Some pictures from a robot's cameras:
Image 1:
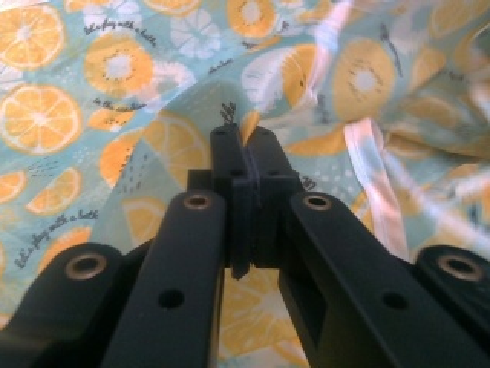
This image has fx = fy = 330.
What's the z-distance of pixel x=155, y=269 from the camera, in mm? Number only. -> 59
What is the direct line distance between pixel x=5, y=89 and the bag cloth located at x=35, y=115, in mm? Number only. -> 25
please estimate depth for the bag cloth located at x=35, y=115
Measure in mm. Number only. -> 191
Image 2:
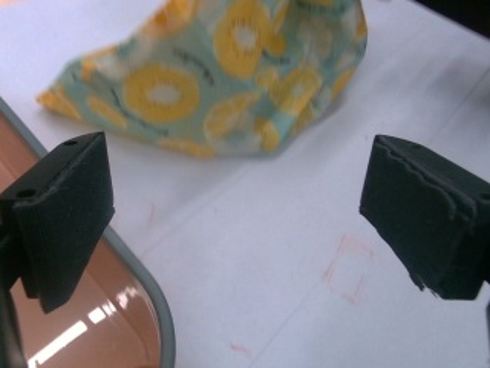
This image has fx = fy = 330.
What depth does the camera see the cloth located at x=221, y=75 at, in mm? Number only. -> 233
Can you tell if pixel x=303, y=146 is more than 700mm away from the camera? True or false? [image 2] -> False
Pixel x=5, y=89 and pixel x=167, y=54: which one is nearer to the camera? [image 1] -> pixel x=5, y=89
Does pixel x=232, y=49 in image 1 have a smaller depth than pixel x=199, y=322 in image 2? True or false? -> False
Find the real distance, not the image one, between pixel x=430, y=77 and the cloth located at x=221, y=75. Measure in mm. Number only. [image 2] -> 290
